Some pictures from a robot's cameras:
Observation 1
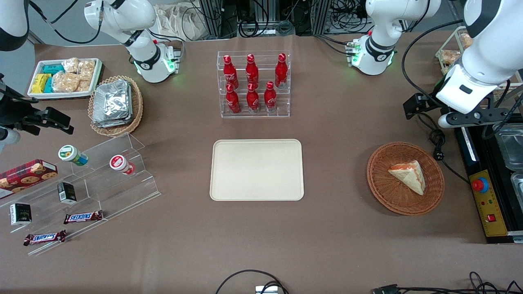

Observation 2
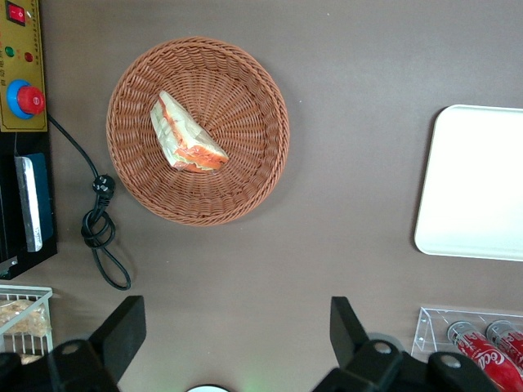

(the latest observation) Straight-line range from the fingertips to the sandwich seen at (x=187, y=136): 31.8 centimetres.
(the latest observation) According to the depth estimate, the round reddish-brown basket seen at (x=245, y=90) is 51.9 centimetres from the camera.
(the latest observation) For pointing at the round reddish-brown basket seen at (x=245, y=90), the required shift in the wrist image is up.
